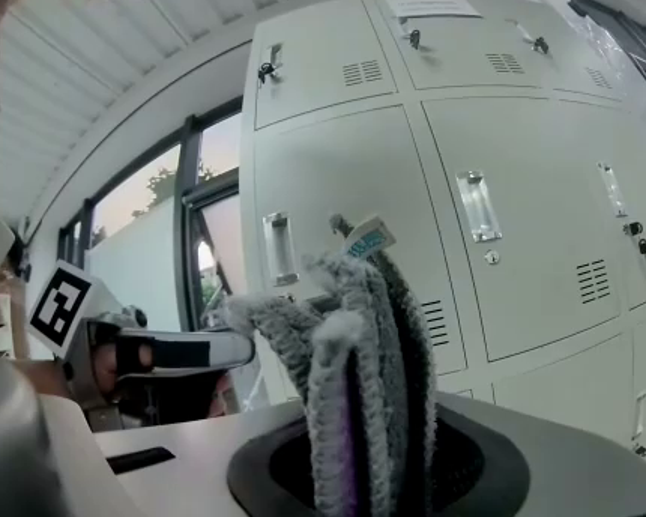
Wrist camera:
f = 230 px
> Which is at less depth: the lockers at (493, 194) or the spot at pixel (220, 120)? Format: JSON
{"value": "lockers at (493, 194)"}
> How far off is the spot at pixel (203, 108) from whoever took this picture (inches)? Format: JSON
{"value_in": 59.4}
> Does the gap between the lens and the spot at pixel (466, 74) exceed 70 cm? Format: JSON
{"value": false}
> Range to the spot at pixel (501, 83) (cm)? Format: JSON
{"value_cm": 27.6}
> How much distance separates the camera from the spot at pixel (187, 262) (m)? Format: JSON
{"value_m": 1.297}
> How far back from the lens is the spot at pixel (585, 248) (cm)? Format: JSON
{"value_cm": 19.7}
